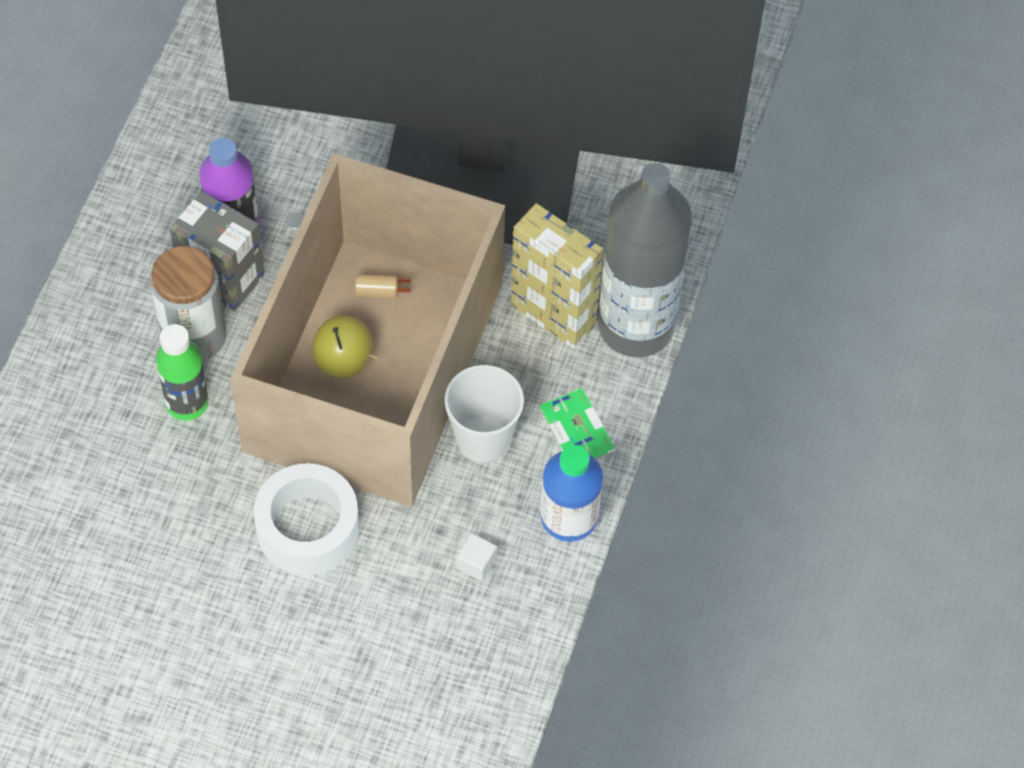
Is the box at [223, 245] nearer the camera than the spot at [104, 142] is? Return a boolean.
true
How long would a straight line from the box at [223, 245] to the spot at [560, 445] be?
1.4 ft
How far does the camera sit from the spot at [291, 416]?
8.7 ft
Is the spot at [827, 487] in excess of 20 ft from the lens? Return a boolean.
false
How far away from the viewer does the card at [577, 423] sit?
9.2 ft
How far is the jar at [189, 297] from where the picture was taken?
8.9 ft
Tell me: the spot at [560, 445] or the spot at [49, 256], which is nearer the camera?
the spot at [560, 445]
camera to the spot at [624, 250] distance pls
8.7 ft
